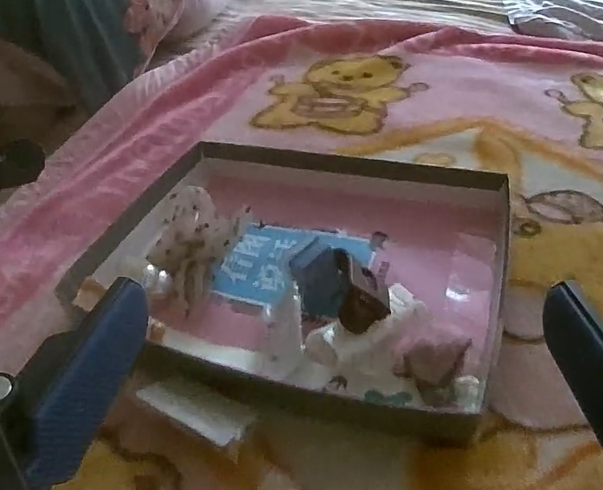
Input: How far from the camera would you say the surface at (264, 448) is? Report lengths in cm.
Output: approx. 27.4 cm
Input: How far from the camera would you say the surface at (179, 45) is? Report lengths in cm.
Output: approx. 81.0 cm
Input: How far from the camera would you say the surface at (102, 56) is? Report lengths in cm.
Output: approx. 56.7 cm
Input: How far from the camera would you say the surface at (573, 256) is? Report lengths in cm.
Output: approx. 35.1 cm
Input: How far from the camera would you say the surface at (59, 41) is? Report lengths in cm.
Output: approx. 51.9 cm
